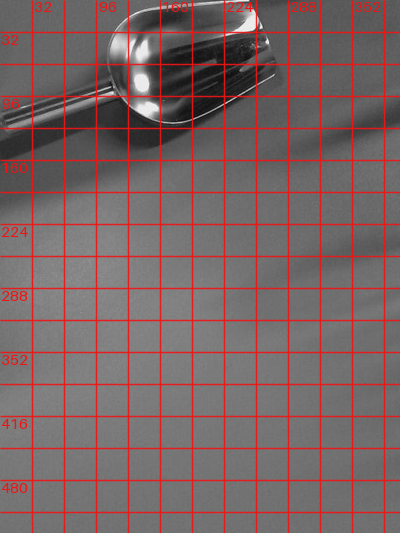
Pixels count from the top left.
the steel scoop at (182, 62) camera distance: 33.5 cm
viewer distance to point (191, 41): 33.3 cm
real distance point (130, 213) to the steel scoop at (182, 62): 14.2 cm
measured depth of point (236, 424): 37.7 cm
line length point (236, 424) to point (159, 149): 27.6 cm
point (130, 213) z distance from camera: 36.9 cm
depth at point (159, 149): 36.5 cm
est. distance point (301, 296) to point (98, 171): 22.9 cm
